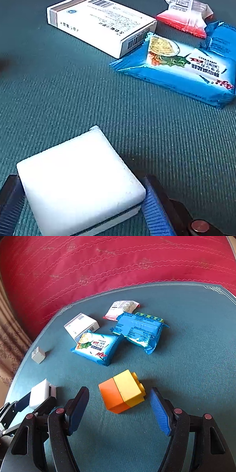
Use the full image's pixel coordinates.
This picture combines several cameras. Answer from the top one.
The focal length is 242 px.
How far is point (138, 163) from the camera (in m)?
0.147
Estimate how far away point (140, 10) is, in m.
0.286
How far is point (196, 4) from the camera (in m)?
0.246
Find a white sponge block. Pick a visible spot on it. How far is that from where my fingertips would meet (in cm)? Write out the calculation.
Where the fingertips would meet: pixel (82, 179), depth ≈ 13.1 cm
White sponge block: pixel (78, 186), depth ≈ 10.7 cm
Ahead = object depth - fingertip depth = 10.7 - 13.1 = -2.4 cm
Right of the fingertips ≈ -0.2 cm
Down from the fingertips ≈ -0.3 cm
Total distance = sqrt(ahead^2 + right^2 + down^2) = sqrt((-2.4)^2 + (-0.2)^2 + (-0.3)^2) = 2.4 cm
